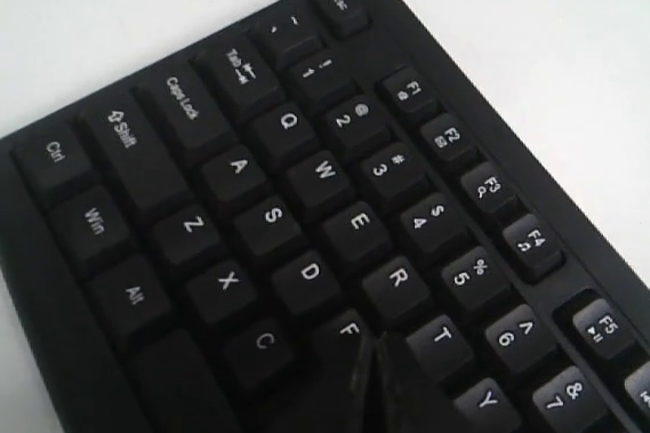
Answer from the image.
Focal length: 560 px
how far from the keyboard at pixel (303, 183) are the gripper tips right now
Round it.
6 cm
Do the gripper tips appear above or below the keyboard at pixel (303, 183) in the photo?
below
